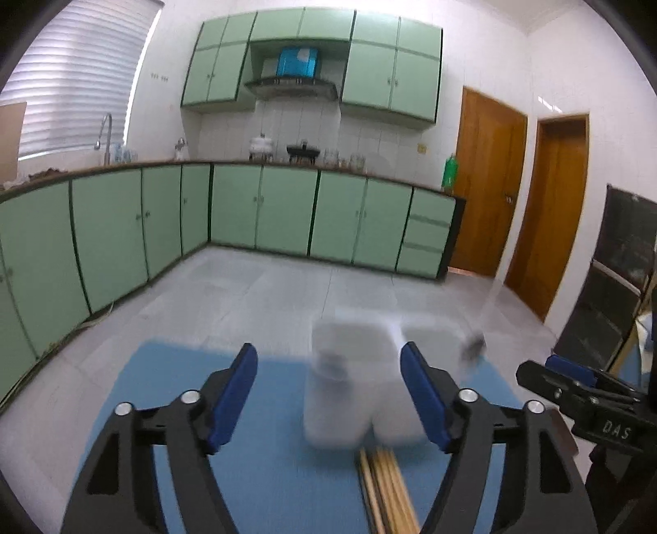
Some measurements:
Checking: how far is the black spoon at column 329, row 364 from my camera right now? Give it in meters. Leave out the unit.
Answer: 0.174
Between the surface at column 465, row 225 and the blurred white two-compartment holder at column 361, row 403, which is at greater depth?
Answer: surface at column 465, row 225
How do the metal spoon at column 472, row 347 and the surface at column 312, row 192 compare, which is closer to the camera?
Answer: metal spoon at column 472, row 347
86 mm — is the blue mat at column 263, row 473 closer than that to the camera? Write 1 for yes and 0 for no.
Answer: 0
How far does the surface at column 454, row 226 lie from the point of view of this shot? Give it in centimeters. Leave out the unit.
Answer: 183.8
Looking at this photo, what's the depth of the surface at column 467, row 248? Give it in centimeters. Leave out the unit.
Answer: 241.4
